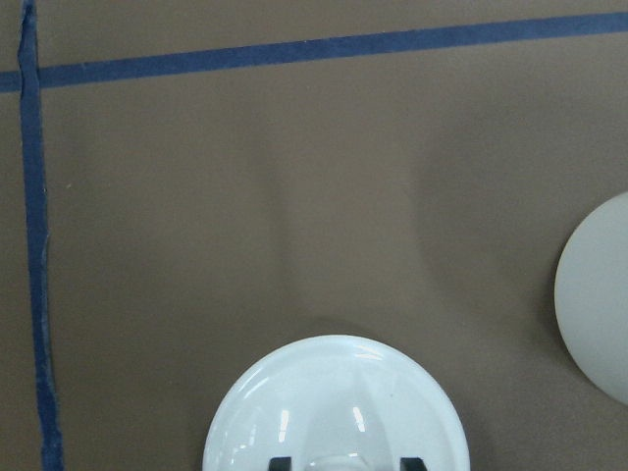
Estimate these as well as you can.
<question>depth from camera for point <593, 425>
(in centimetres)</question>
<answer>Somewhere near 19.8 cm.</answer>
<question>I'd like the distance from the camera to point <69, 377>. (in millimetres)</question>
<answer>197 mm, roughly.</answer>
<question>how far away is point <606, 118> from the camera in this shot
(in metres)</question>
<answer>Depth: 0.207 m.</answer>
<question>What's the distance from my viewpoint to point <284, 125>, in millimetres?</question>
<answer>Roughly 205 mm.</answer>
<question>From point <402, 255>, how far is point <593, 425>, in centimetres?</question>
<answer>roughly 11.1 cm</answer>
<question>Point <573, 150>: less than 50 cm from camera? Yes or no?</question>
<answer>Yes.</answer>
